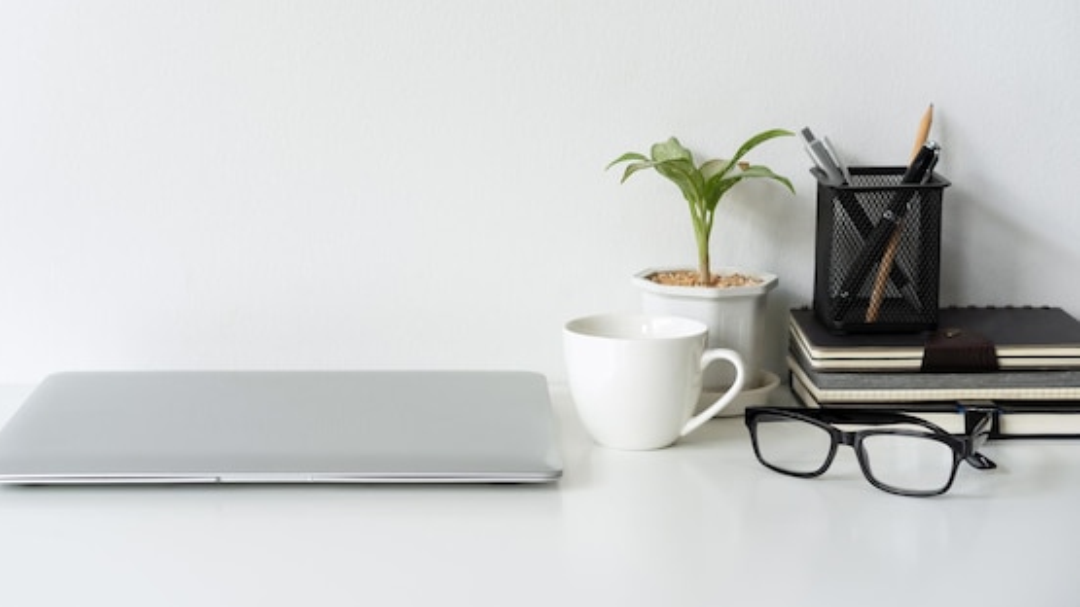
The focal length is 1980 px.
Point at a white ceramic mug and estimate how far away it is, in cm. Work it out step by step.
Pixel: (643, 378)
Edges: (569, 370), (742, 386)
Apparent size = √((742 - 569)² + (386 - 370)²) = 174 px
Real size ≈ 10.2 cm
Distance from the camera = focal length · real size / apparent size = 1980 · 10.2 / 174 = 116.1 cm
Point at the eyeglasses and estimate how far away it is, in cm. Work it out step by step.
Pixel: (872, 444)
Edges: (750, 434), (993, 462)
Apparent size = √((993 - 750)² + (462 - 434)²) = 245 px
Real size ≈ 14.3 cm
Distance from the camera = focal length · real size / apparent size = 1980 · 14.3 / 245 = 115.6 cm
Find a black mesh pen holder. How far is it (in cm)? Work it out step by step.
Pixel: (878, 251)
Edges: (872, 331), (882, 168)
Apparent size = √((882 - 872)² + (331 - 168)²) = 163 px
Real size ≈ 10.2 cm
Distance from the camera = focal length · real size / apparent size = 1980 · 10.2 / 163 = 123.9 cm
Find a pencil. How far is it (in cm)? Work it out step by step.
Pixel: (896, 234)
Edges: (870, 321), (931, 104)
Apparent size = √((931 - 870)² + (321 - 104)²) = 225 px
Real size ≈ 14.0 cm
Distance from the camera = focal length · real size / apparent size = 1980 · 14.0 / 225 = 123.2 cm
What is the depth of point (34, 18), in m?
1.30
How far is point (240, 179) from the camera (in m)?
1.31
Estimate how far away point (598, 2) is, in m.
1.29
